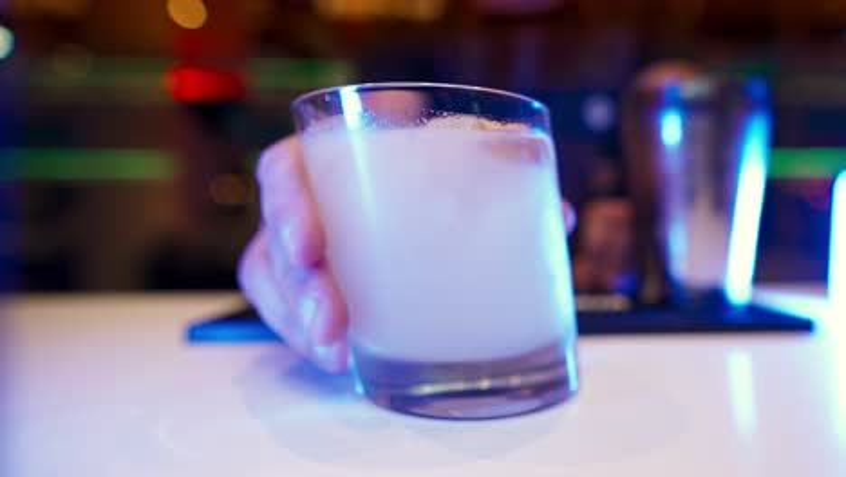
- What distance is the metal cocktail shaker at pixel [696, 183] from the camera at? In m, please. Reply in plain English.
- 0.551 m.
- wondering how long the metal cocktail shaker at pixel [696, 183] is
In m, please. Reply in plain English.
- close to 0.148 m
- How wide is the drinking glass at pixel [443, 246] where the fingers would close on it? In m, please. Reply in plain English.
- 0.085 m, roughly.
